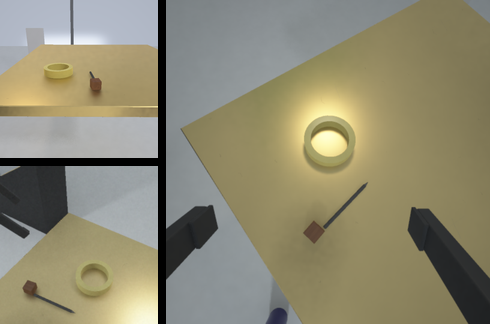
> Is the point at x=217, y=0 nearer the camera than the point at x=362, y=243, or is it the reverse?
The point at x=362, y=243.
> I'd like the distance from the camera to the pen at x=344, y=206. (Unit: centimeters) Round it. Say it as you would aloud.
Thirty-four centimetres.
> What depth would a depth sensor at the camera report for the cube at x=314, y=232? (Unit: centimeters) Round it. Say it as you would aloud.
Thirty-one centimetres.
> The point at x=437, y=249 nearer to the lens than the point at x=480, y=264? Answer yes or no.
Yes.
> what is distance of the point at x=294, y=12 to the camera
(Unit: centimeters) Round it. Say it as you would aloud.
One hundred forty-four centimetres.
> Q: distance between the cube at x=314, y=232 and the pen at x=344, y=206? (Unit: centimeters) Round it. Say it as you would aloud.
Seven centimetres.
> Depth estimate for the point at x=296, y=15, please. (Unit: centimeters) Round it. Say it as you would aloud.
One hundred forty-three centimetres.
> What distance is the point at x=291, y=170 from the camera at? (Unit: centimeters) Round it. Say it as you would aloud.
Thirty-six centimetres.
